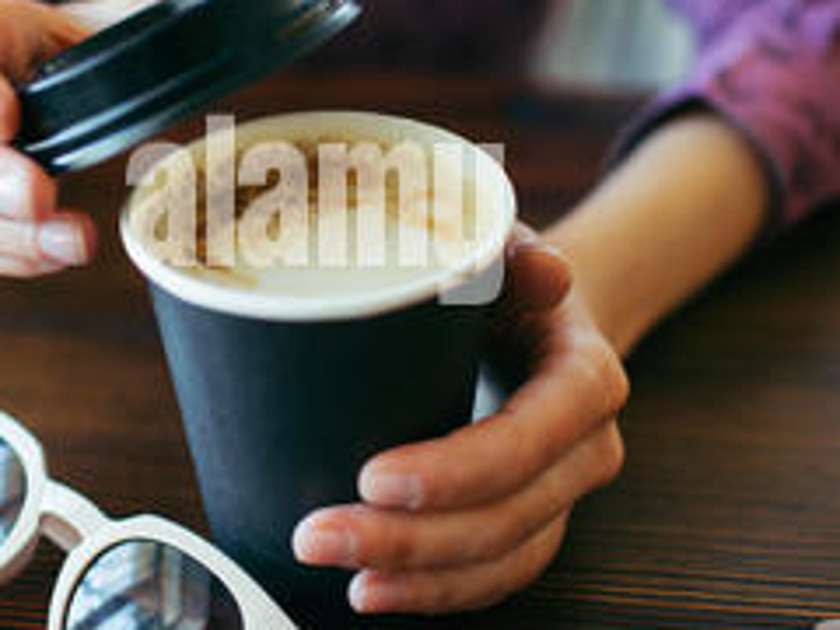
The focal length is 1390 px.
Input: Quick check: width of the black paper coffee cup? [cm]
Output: 8.7
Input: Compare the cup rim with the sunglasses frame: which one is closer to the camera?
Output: cup rim
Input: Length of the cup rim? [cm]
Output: 8.3
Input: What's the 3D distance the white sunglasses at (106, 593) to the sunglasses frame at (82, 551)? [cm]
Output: 1.3
